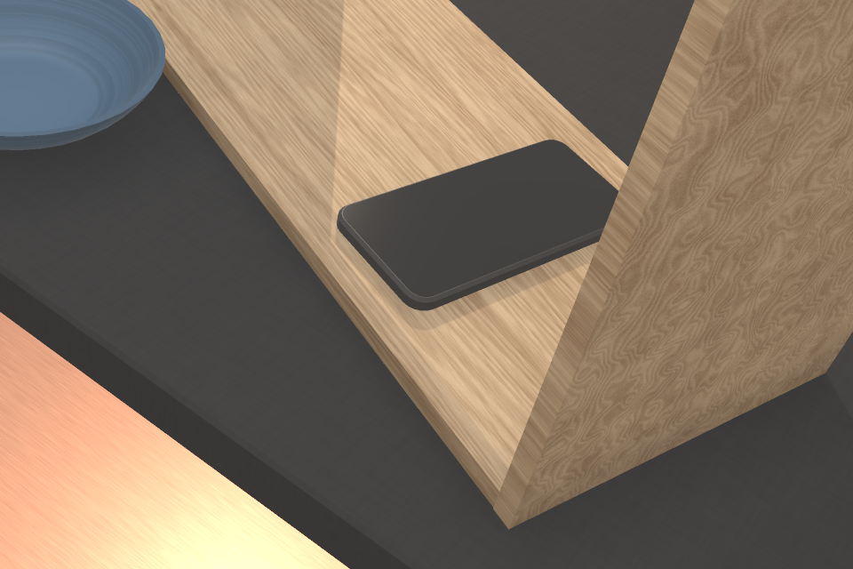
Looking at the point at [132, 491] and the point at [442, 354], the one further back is the point at [132, 491].
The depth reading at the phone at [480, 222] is 51 centimeters.
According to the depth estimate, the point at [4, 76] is 55 centimeters from the camera.
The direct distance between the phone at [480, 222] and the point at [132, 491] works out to 107 centimeters.
